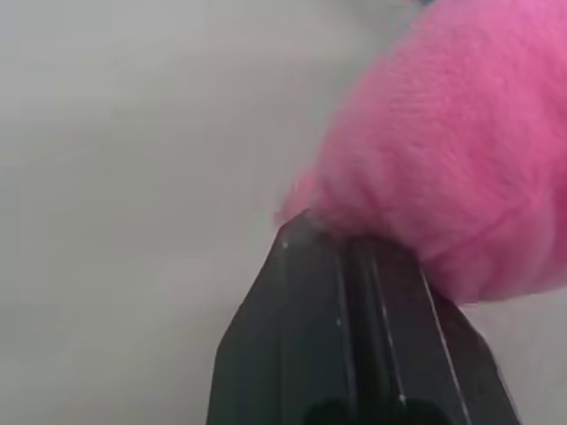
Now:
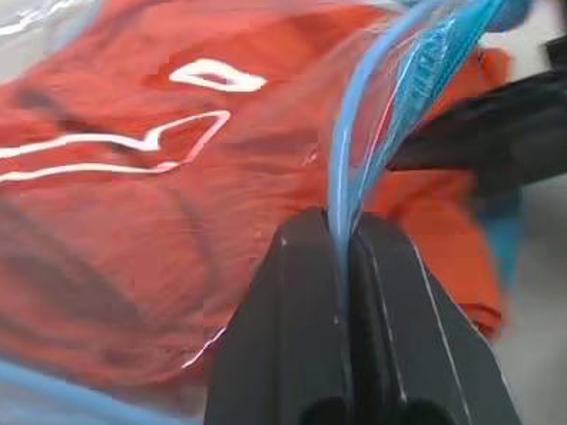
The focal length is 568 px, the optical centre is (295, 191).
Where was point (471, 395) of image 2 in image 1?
on the gripper
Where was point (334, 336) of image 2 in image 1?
on the gripper
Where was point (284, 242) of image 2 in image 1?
on the gripper
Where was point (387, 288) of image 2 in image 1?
on the gripper
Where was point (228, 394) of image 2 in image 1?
on the gripper
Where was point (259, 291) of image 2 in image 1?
on the gripper
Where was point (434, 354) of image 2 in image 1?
on the gripper
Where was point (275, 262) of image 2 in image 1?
on the gripper
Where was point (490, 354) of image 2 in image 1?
on the gripper
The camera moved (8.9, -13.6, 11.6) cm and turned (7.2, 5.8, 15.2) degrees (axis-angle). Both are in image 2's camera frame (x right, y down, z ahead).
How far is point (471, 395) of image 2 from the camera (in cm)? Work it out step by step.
Same point in image 1: it moves with the camera, so can't triangulate
Depth by eye ~ 5.9 cm
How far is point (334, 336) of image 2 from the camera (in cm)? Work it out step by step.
Same point in image 1: it moves with the camera, so can't triangulate
Depth by eye ~ 6.3 cm
